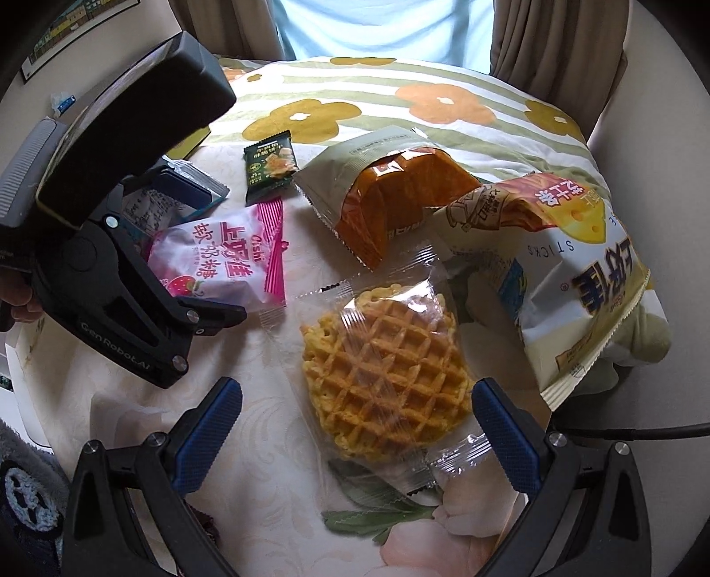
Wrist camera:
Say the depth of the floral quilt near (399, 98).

Approx. 60.2 cm

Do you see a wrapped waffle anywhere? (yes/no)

Yes

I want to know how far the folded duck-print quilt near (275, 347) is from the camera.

No folded duck-print quilt in this image

